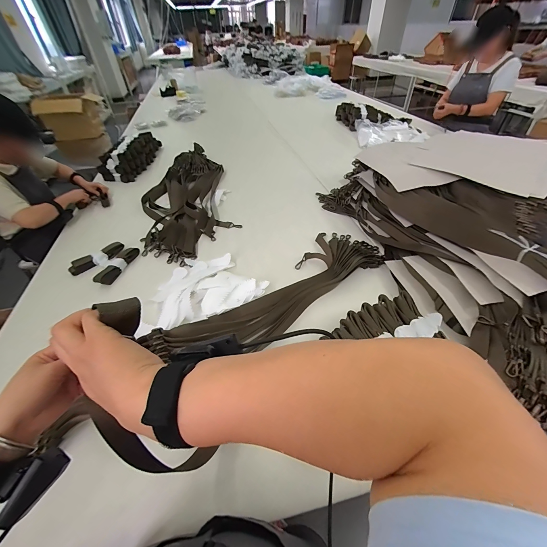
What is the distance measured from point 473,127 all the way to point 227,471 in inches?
99.65

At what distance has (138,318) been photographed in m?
0.255

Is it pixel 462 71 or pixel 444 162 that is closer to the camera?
pixel 444 162

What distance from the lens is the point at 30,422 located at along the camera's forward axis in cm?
29.4

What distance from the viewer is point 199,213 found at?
3.817ft

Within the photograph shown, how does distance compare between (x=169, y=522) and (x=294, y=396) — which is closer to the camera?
(x=294, y=396)

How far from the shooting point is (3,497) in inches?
10.94

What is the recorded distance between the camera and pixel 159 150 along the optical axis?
6.173 ft

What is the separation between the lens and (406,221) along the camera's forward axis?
896 mm

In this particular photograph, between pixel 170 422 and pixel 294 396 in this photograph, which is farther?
pixel 170 422

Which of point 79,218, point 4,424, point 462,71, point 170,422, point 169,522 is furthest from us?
point 462,71

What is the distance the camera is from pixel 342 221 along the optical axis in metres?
1.130

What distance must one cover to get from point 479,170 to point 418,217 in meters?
0.306

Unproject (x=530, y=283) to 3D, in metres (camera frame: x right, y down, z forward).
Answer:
(0.591, 0.023, 0.597)

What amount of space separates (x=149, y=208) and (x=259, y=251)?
0.637m

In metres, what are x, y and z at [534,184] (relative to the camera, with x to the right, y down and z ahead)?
(0.818, -0.279, 0.816)

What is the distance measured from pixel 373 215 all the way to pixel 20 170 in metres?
1.400

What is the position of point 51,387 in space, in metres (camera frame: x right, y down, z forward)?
(-0.261, 0.134, 0.306)

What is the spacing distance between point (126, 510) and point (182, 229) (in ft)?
2.751

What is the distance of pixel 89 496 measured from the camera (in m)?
0.483

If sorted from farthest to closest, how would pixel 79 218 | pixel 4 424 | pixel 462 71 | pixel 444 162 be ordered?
pixel 462 71, pixel 79 218, pixel 444 162, pixel 4 424

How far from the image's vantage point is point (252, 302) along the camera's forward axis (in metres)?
0.801

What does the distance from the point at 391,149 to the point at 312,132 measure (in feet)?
4.254
